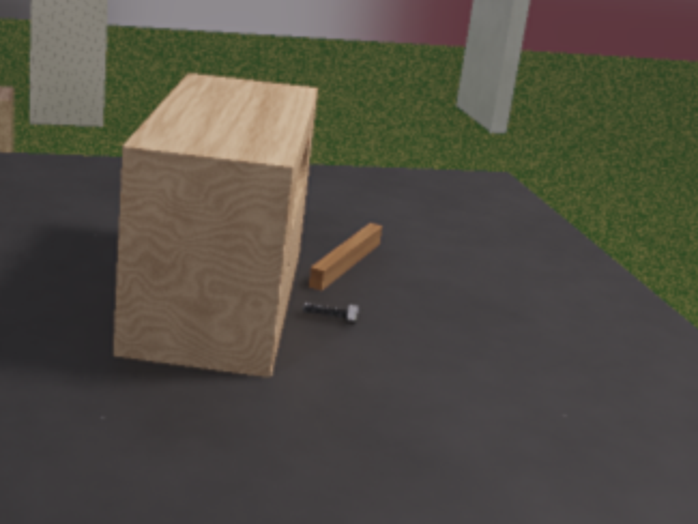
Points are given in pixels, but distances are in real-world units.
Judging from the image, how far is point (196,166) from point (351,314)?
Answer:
14.4 cm.
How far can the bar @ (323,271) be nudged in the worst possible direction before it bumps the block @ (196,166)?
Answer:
1.0 cm.
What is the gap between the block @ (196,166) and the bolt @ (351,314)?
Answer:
0.9 cm.
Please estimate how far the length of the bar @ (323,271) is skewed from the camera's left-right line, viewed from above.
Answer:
67 degrees.
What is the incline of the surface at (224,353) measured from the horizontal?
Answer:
90 degrees.
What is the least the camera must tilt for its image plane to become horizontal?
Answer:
68 degrees.
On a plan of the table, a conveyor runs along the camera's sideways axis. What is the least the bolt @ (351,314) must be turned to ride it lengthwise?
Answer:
5 degrees.
